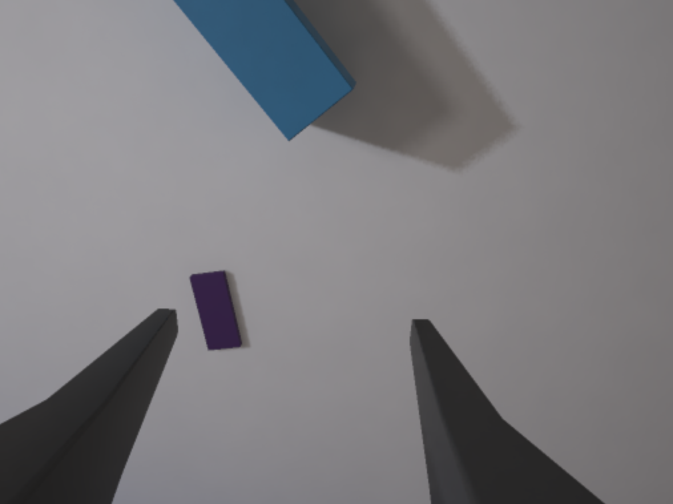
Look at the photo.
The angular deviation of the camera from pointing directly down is 22°.
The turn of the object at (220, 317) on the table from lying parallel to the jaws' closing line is 79°.
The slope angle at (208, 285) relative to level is 0°.
